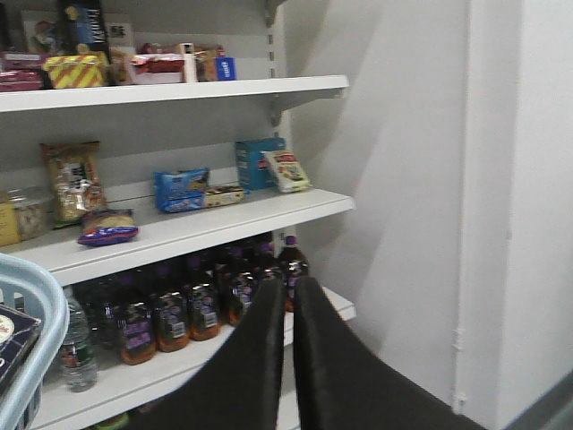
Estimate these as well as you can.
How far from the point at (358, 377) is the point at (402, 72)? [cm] 105.7 centimetres
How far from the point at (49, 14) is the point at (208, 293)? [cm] 71.7 centimetres
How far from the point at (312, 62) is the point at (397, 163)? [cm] 40.9 centimetres
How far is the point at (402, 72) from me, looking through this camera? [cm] 104.3 centimetres
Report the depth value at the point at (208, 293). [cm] 105.8 centimetres
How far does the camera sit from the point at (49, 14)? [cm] 97.8 centimetres
